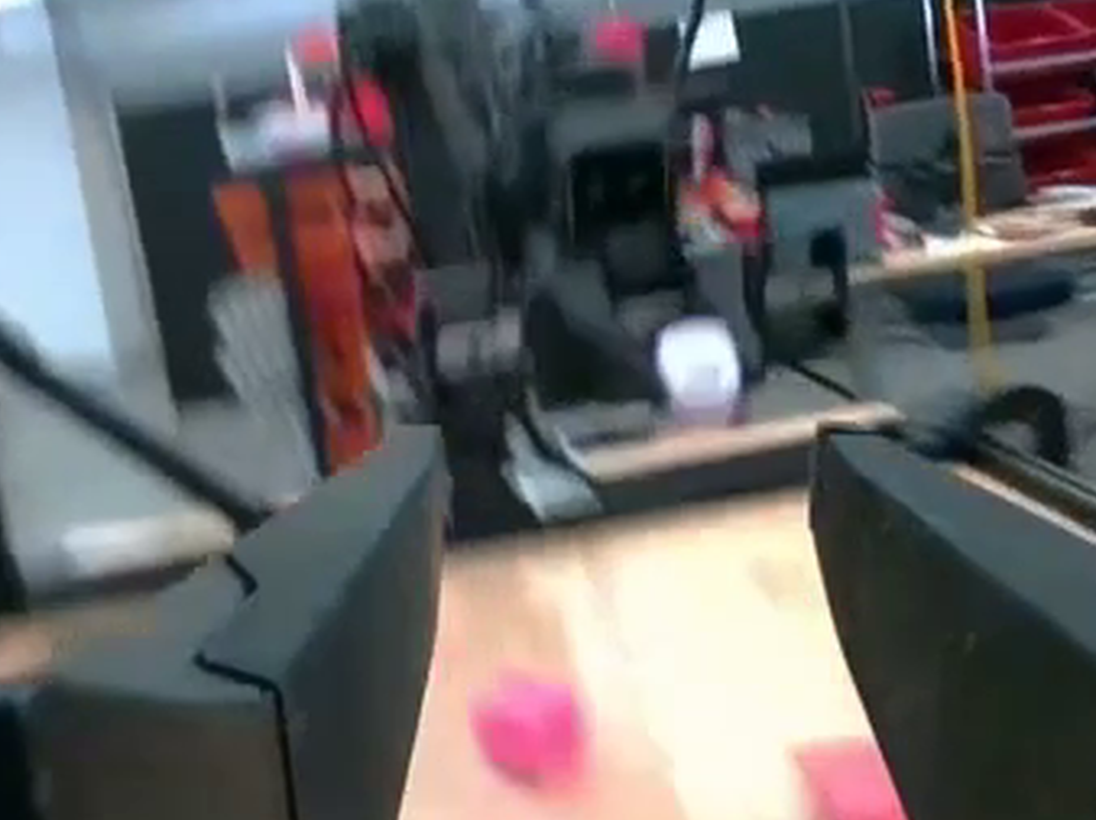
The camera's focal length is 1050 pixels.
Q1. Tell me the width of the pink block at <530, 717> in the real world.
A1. Around 4.9 cm across.

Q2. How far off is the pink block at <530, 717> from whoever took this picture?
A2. 46.8 cm.

